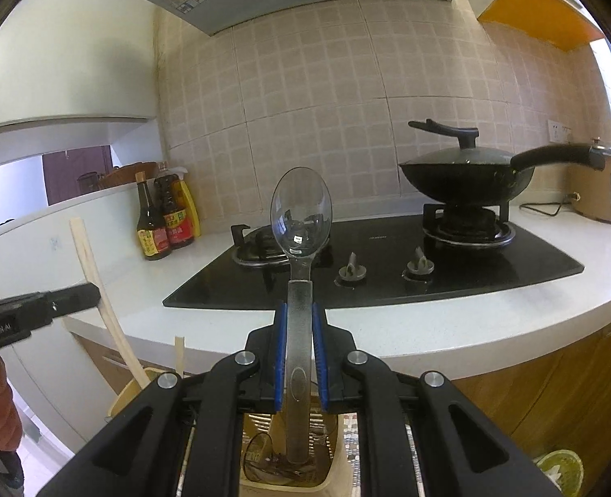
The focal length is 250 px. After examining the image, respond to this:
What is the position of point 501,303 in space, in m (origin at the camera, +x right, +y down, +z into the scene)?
(0.238, 0.066, 0.230)

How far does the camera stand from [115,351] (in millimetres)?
337

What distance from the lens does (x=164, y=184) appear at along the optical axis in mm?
698

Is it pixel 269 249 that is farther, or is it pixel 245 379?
pixel 269 249

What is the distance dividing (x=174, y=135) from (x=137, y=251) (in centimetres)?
45.2

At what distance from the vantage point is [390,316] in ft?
0.877

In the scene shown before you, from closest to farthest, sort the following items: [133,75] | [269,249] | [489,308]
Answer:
[489,308], [269,249], [133,75]

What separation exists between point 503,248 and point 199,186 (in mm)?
916

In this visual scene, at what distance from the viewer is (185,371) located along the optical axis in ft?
0.920

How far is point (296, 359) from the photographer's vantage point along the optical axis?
4.32 inches

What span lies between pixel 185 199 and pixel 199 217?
110mm

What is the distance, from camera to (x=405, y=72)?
1.908ft

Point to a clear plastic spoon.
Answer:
(301, 212)

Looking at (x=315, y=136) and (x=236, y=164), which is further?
(x=236, y=164)

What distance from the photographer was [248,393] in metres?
0.066

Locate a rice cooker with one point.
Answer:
[598,185]

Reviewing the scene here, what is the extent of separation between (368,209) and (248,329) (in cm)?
57.1

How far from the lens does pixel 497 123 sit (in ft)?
1.843

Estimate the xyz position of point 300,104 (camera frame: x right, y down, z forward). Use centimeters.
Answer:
(-1.3, -44.4, 68.2)
